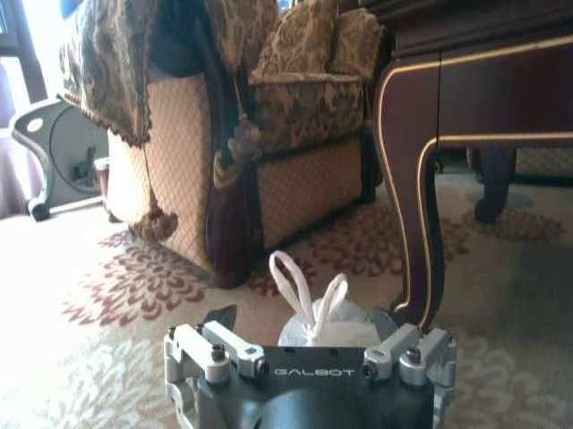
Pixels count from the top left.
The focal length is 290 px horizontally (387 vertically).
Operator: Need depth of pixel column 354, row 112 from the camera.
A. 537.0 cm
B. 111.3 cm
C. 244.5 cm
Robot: B
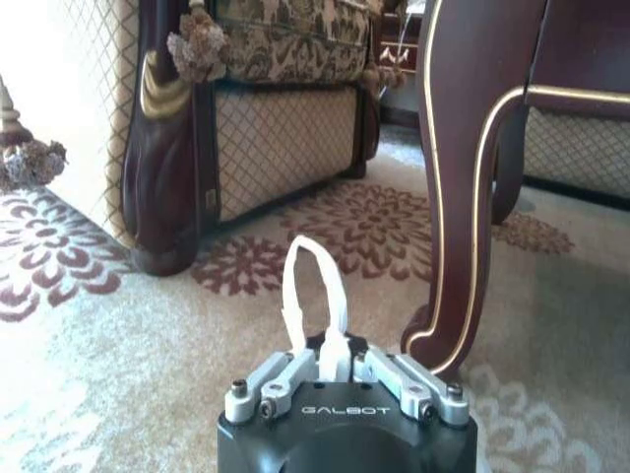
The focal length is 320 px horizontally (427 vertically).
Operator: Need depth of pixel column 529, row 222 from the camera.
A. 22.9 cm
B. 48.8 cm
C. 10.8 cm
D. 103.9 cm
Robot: D
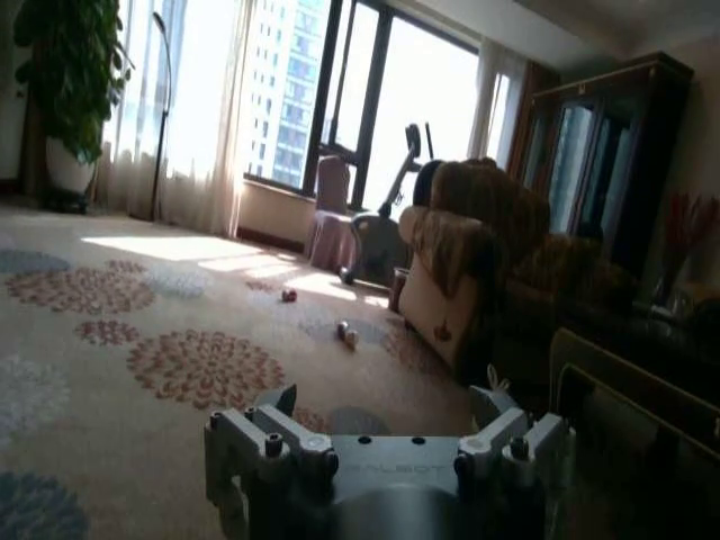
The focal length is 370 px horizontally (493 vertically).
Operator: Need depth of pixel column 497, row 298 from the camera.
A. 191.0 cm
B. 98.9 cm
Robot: A
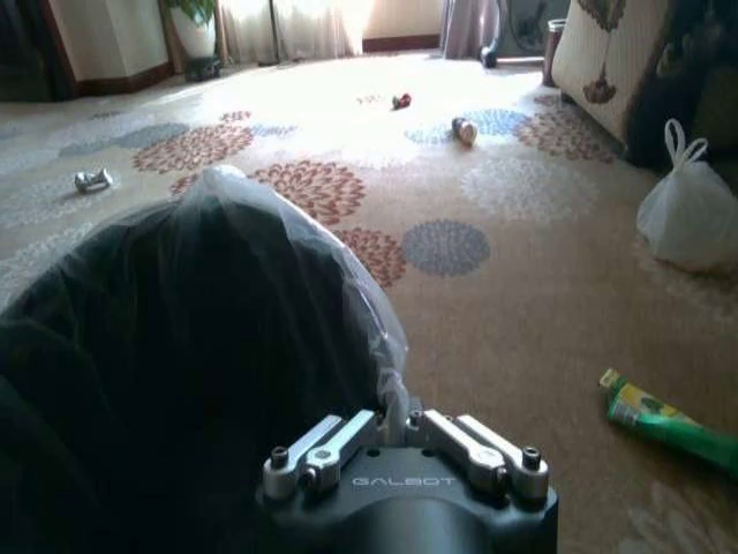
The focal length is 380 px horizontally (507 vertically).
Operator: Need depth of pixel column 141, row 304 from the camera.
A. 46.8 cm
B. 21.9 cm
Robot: B
